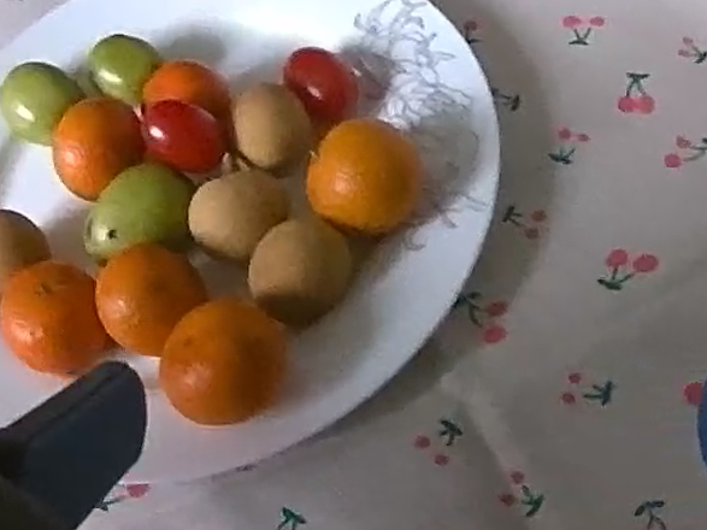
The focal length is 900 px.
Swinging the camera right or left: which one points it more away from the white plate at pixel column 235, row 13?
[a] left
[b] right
[b]
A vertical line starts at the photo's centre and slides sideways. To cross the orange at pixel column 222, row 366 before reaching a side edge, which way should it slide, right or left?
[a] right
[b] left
[b]
